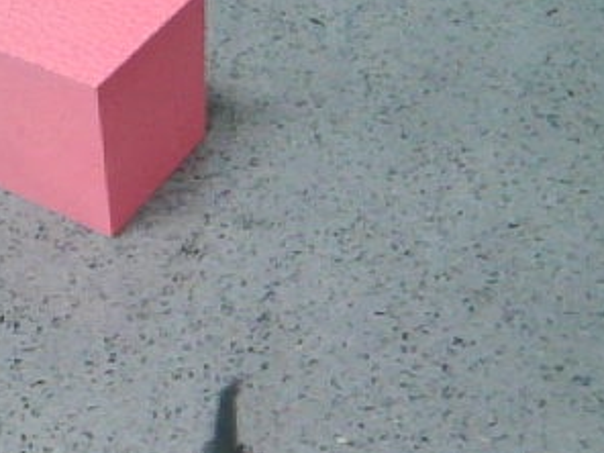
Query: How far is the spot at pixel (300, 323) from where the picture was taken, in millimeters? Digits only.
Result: 301
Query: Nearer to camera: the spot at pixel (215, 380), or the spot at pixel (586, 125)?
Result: spot at pixel (215, 380)
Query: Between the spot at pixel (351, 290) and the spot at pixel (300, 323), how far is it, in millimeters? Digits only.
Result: 21
